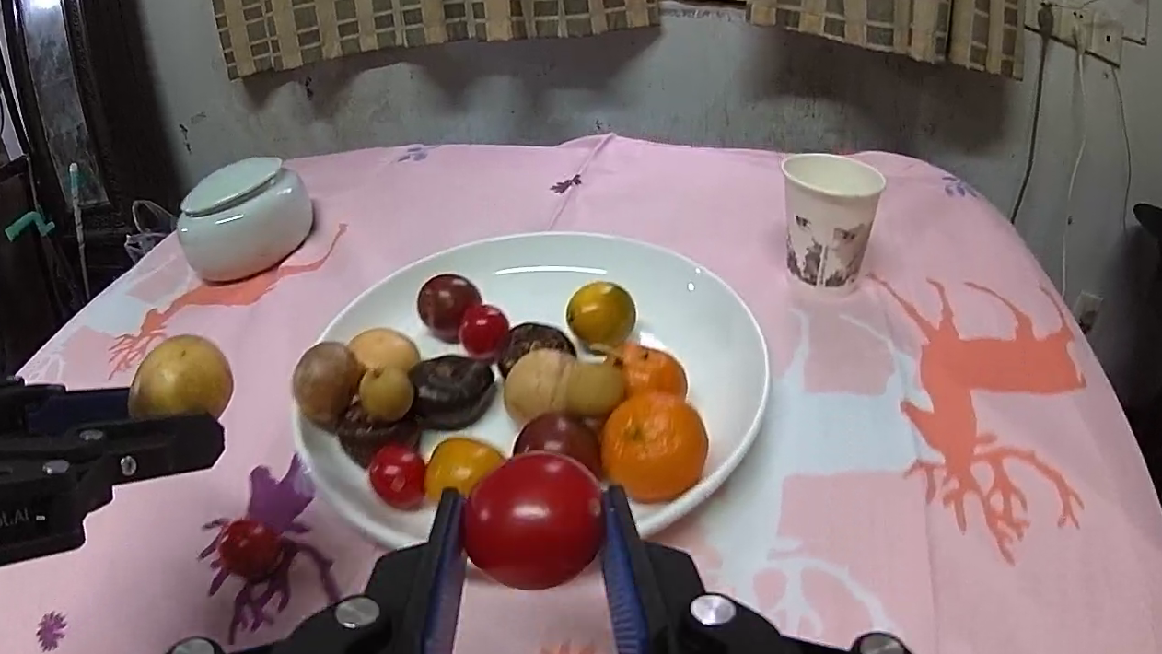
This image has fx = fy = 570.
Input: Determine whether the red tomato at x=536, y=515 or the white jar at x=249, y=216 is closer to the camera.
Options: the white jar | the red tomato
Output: the red tomato
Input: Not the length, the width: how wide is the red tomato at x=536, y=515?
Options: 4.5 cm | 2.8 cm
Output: 2.8 cm
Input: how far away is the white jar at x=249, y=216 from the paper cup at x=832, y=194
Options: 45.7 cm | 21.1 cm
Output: 45.7 cm
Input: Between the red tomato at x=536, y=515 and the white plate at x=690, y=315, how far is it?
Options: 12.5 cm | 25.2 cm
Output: 25.2 cm
